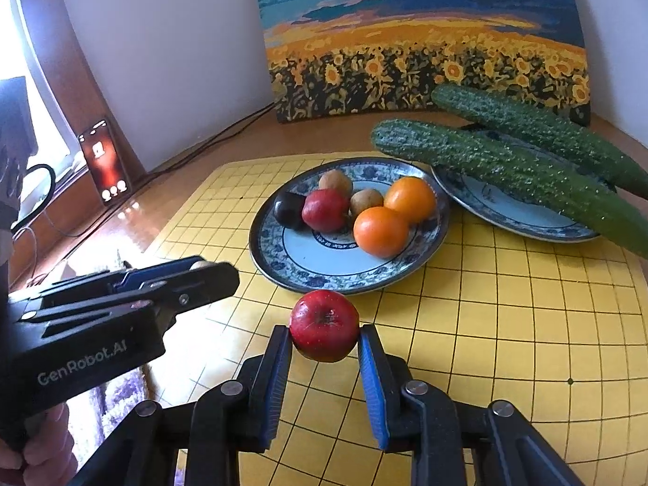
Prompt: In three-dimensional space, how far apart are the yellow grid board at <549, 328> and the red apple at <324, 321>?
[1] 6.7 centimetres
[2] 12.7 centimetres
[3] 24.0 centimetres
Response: 2

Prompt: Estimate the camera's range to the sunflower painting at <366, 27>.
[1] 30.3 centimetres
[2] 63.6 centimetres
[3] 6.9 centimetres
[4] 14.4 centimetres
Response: 1

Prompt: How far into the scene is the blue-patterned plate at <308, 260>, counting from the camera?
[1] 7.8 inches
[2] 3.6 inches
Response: 1

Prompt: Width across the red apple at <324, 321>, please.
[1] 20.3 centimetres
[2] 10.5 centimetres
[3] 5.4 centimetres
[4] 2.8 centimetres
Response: 4

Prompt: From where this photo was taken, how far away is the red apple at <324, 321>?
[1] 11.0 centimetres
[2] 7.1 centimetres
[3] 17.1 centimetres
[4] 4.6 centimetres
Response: 1

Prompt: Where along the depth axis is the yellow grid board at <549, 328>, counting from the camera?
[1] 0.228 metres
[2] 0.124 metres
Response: 2

